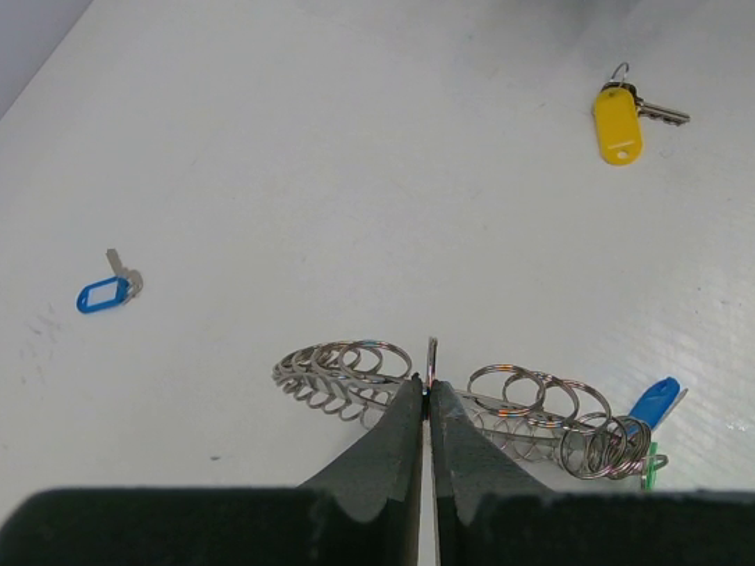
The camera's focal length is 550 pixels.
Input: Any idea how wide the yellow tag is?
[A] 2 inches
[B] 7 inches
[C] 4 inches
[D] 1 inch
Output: [D]
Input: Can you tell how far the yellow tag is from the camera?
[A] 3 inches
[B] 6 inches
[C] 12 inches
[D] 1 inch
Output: [C]
